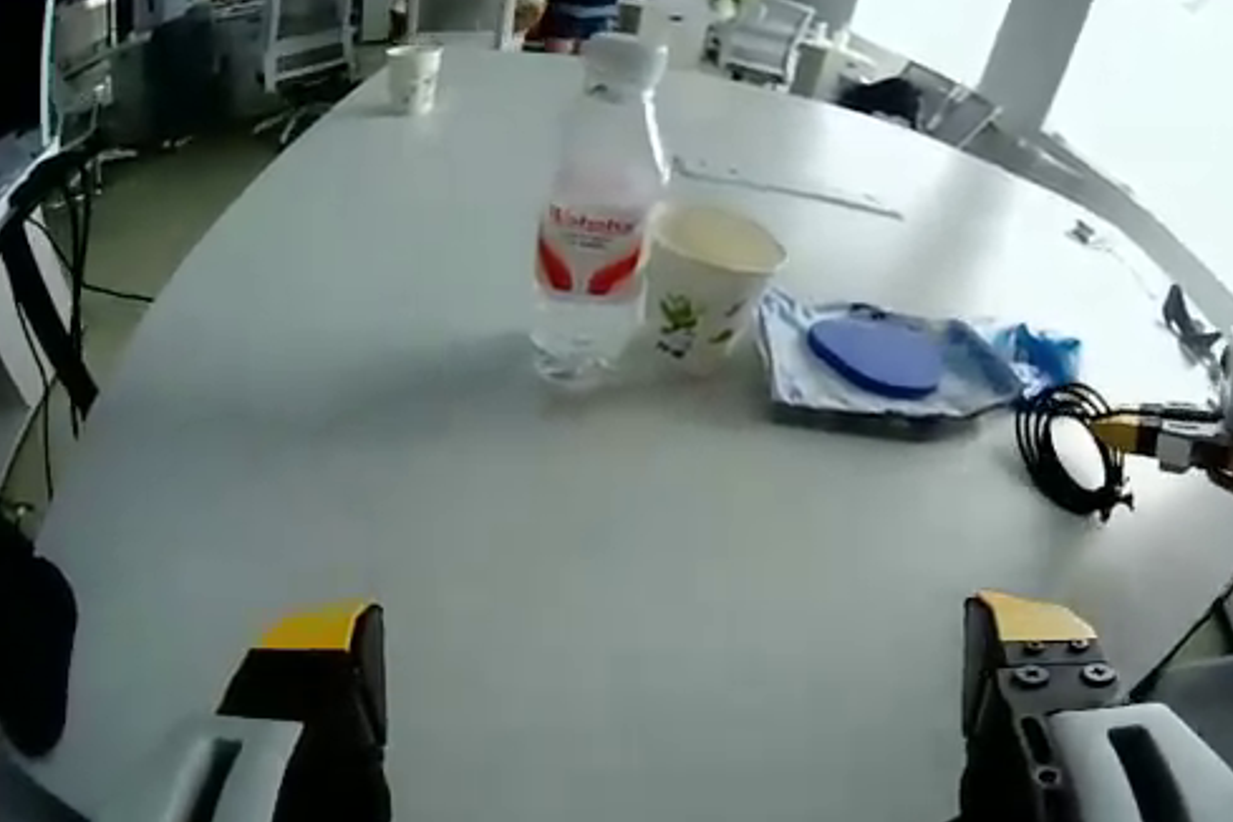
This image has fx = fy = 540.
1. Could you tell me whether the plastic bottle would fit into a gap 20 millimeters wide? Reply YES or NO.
NO
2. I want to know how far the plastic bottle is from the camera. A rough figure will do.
I'd estimate 205 millimeters.
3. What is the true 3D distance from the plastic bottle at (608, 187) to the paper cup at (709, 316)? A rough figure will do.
Around 91 millimeters.
